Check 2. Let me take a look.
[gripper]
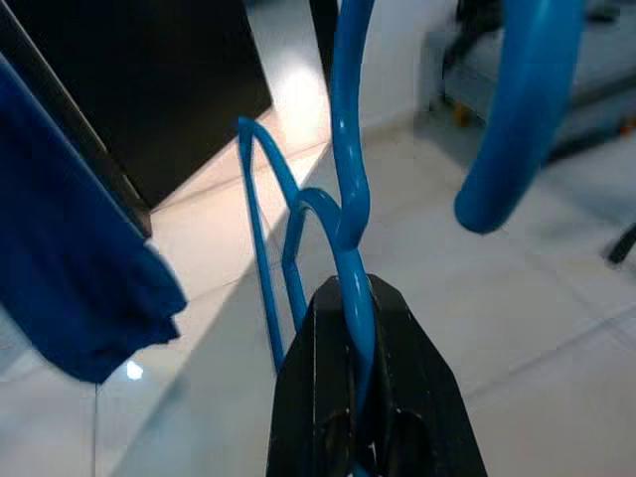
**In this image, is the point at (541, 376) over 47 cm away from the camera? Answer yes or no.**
yes

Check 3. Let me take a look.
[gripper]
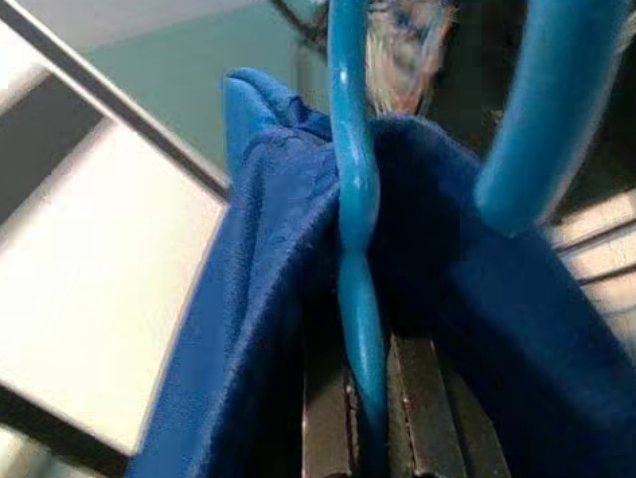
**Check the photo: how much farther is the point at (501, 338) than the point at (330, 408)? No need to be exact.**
roughly 2 cm

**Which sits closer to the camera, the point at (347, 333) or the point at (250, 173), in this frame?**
the point at (347, 333)

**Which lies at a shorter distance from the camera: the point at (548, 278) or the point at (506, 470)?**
the point at (506, 470)

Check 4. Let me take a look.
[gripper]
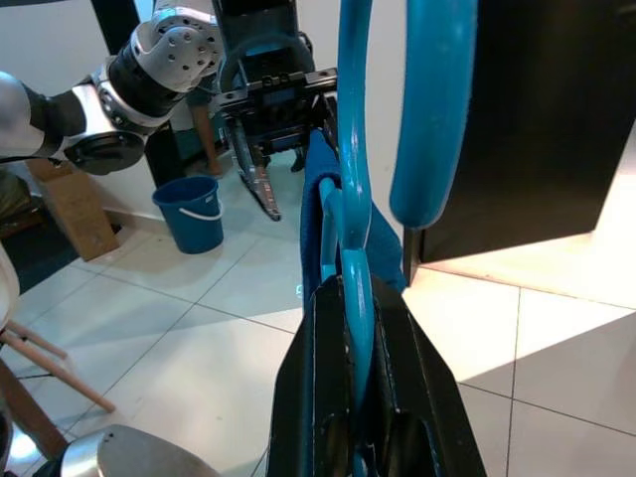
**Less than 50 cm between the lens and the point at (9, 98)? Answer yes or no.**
yes

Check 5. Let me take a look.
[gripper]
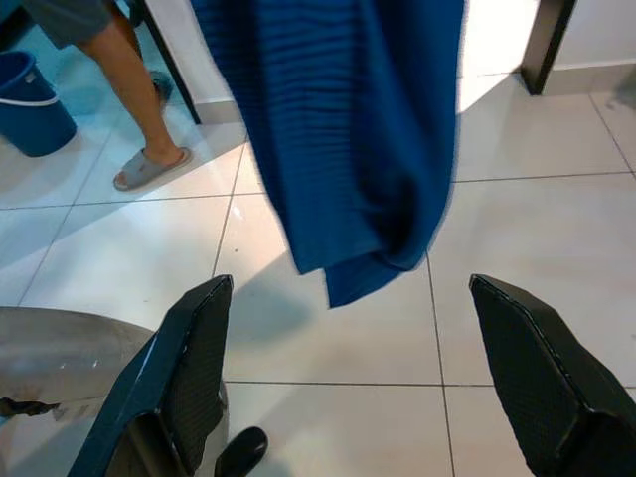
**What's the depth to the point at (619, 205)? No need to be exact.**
roughly 88 cm

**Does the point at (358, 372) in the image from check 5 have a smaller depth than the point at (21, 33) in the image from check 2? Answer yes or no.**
yes

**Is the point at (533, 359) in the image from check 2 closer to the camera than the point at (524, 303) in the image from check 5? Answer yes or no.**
no

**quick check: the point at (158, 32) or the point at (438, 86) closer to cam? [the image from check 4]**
the point at (438, 86)

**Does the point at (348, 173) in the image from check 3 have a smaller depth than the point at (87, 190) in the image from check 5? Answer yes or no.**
yes

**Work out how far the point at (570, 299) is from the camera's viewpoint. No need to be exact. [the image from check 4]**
roughly 116 cm

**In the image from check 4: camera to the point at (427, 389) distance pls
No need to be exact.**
roughly 7 cm

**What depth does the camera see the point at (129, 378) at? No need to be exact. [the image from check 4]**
roughly 110 cm

